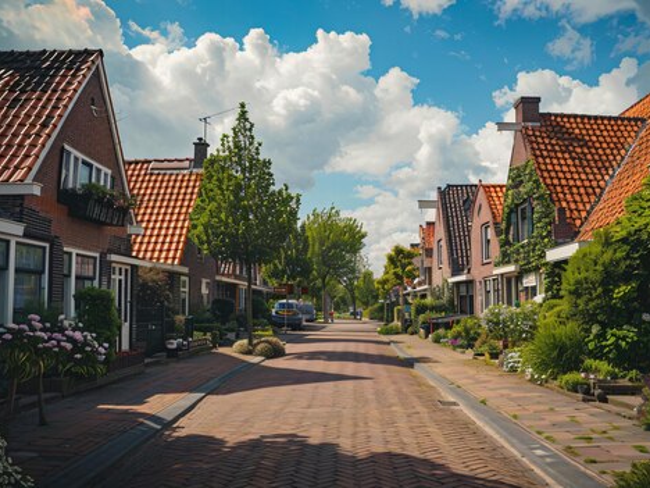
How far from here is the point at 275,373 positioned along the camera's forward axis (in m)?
16.6

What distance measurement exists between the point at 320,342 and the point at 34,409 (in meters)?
19.7

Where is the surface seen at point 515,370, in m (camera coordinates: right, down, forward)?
(4.99, 3.30, 15.97)

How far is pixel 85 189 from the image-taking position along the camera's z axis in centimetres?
1555

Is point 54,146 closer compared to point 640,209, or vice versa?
point 640,209

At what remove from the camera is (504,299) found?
24424mm

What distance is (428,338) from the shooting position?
107 ft

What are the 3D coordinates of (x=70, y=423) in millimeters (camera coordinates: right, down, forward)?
(-3721, 2619, 9137)

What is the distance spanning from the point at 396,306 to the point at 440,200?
12759 mm

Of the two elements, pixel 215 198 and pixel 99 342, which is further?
pixel 215 198

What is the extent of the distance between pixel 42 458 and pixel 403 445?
4284mm

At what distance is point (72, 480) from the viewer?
20.8ft

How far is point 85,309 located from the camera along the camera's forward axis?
44.5 feet

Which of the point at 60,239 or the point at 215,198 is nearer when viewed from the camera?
the point at 60,239

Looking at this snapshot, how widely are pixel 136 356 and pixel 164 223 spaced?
41.6ft

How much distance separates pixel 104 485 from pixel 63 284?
9.91 m

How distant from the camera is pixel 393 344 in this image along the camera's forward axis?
94.9 feet

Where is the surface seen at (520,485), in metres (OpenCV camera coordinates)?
(1.96, 2.43, 6.14)

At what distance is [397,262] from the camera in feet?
150

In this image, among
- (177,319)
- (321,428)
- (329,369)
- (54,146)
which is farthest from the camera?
(177,319)

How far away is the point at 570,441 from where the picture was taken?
25.8 ft

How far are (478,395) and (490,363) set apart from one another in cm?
649

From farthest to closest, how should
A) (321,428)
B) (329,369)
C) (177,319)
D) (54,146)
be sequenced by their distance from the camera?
1. (177,319)
2. (329,369)
3. (54,146)
4. (321,428)
